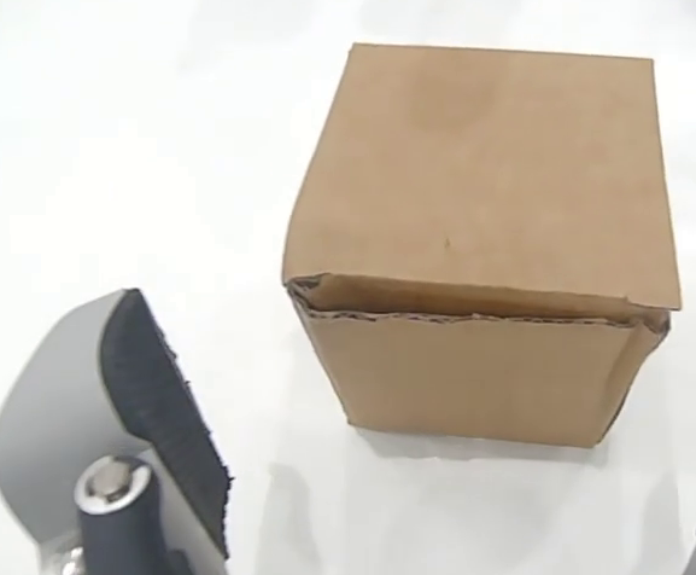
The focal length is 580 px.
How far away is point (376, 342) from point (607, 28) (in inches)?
9.11

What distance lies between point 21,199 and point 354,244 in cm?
21.4

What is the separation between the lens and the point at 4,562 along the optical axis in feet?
0.631

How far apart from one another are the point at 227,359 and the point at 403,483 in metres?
0.079

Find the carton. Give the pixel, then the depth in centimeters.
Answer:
(483, 240), 11.9 centimeters

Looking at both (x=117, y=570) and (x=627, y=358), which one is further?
(x=627, y=358)

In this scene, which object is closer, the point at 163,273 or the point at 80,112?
the point at 163,273

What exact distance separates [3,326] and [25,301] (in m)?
0.013

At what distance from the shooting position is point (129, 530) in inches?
3.11

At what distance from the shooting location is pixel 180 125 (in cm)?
28.7

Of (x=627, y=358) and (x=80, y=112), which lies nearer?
(x=627, y=358)

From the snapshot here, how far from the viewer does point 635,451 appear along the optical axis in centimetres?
16.6

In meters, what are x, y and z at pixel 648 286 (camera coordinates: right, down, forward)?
(0.059, 0.000, 0.106)

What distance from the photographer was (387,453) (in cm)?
18.4

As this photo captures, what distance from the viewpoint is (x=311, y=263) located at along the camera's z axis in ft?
0.401

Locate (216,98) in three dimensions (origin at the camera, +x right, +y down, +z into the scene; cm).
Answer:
(-6.2, -9.0, 29.2)

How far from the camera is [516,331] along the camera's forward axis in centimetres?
11.9

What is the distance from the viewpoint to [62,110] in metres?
0.307
